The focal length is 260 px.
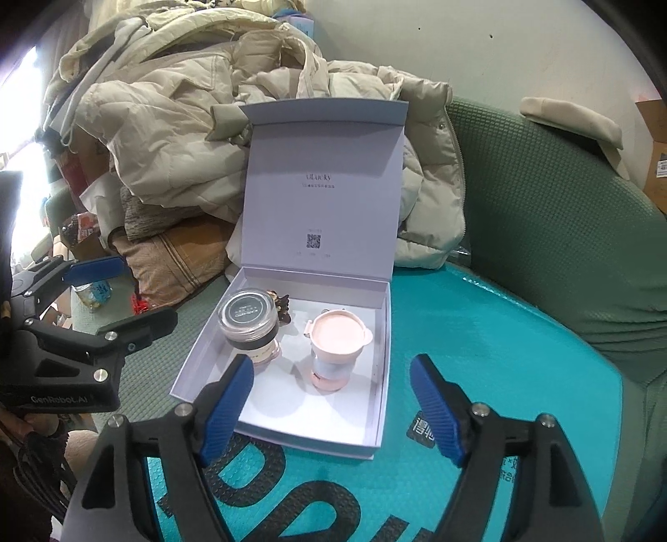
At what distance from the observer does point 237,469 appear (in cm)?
21.3

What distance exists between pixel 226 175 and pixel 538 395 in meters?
0.571

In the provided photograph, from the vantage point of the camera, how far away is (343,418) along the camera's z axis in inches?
10.22

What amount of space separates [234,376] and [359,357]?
239mm

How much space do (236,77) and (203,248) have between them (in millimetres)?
357

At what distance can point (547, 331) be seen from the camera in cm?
33.3

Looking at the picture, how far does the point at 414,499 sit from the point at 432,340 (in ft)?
0.717

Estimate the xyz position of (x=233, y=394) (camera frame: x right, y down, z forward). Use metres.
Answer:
(-0.039, 0.042, 0.092)

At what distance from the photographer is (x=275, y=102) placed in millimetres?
260

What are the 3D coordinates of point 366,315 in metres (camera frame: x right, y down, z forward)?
(0.051, 0.039, 0.368)

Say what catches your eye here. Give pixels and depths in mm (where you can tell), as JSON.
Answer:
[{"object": "white gift box", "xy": [196, 359], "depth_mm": 265}, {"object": "pink lid", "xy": [338, 333], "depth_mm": 253}, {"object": "black lid", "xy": [249, 319], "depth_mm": 250}, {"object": "glass jar", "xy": [94, 292]}, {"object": "teal padded mailer", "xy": [479, 333], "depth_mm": 344}, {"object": "green sofa", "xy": [542, 188]}]

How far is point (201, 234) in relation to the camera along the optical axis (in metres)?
0.408

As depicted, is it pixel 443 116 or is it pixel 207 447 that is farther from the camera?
pixel 443 116

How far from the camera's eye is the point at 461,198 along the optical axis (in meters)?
0.391

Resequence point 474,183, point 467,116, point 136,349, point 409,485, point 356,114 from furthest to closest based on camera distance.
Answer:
point 474,183
point 467,116
point 356,114
point 409,485
point 136,349

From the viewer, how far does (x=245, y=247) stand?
0.361m

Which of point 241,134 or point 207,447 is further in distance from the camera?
point 241,134

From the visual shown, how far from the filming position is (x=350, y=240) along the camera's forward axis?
0.336 metres
